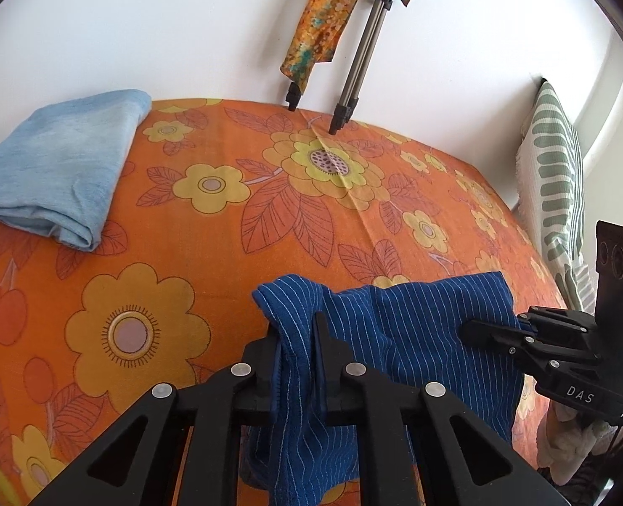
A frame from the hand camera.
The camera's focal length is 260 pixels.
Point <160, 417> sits 5.3 centimeters from the camera.
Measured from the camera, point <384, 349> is 14.1 centimeters away.
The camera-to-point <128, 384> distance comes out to 11.1 centimeters.
